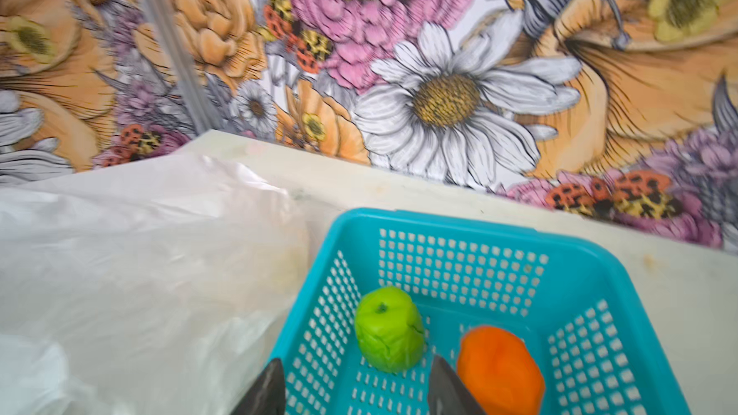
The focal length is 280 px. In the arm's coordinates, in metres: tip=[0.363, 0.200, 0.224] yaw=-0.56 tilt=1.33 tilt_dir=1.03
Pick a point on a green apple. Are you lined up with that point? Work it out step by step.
Green apple: pixel (390, 331)
Where the gripper would land if it went straight down: below the picture
Gap right in the picture ≈ 0.021 m
Gap up in the picture ≈ 0.087 m
Picture right, in the arm's axes = (cos(yaw), sin(yaw)) = (cos(-0.56), sin(-0.56)) = (0.847, -0.531)
Picture up, in the arm's axes = (-sin(yaw), cos(yaw)) = (0.531, 0.847)
Move = gap right × picture right + gap up × picture up = 0.021 × (0.847, -0.531) + 0.087 × (0.531, 0.847) = (0.064, 0.063) m
New position = tip + move = (0.363, 0.200) + (0.064, 0.063) = (0.427, 0.263) m
Length of the move = √(0.064² + 0.063²) = 0.090 m
Lined up (within 0.02 m)? 0.090 ≥ 0.02, so no
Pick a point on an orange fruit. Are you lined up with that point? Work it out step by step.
Orange fruit: pixel (501, 377)
Where the gripper would land if it went straight down: below the picture
Gap right in the picture ≈ 0.106 m
Gap up in the picture ≈ 0.050 m
Picture right, in the arm's axes = (cos(yaw), sin(yaw)) = (cos(-0.56), sin(-0.56)) = (0.847, -0.531)
Picture up, in the arm's axes = (-sin(yaw), cos(yaw)) = (0.531, 0.847)
Move = gap right × picture right + gap up × picture up = 0.106 × (0.847, -0.531) + 0.050 × (0.531, 0.847) = (0.116, -0.014) m
New position = tip + move = (0.363, 0.200) + (0.116, -0.014) = (0.479, 0.186) m
Length of the move = √(0.116² + (-0.014)²) = 0.117 m
Lined up (within 0.02 m)? 0.117 ≥ 0.02, so no
